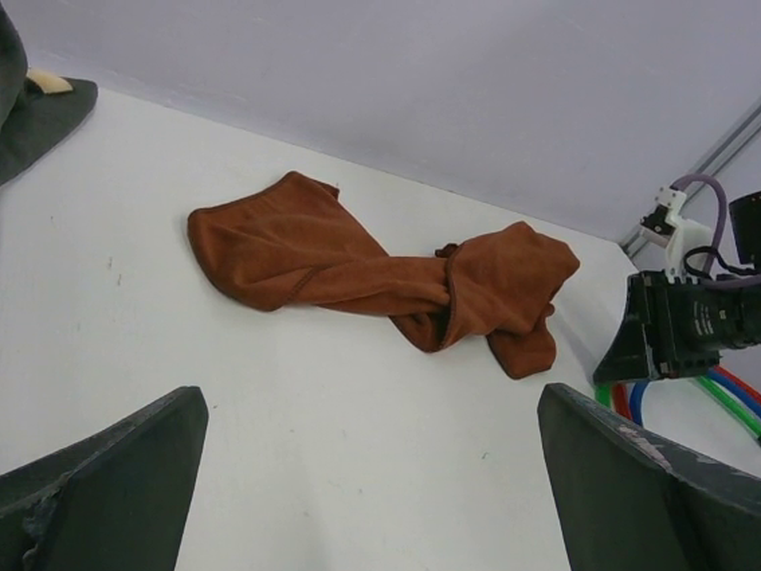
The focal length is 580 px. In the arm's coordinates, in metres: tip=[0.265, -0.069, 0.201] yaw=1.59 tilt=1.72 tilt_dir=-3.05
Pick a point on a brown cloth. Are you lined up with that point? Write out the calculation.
Brown cloth: pixel (285, 249)
Going straight down, the gripper lands: below the picture
Error right in the picture ≈ 0.004 m
Error up in the picture ≈ 0.296 m
Picture right, in the arm's axes = (cos(yaw), sin(yaw)) = (cos(1.59), sin(1.59)) = (-0.019, 1.000)
Picture up, in the arm's axes = (-sin(yaw), cos(yaw)) = (-1.000, -0.019)
Move = error right × picture right + error up × picture up = 0.004 × (-0.019, 1.000) + 0.296 × (-1.000, -0.019) = (-0.296, -0.002) m
New position = tip + move = (0.265, -0.069) + (-0.296, -0.002) = (-0.031, -0.071) m
Length of the move = √((-0.296)² + (-0.002)²) = 0.296 m
Lined up (within 0.02 m)? 0.296 ≥ 0.02, so no
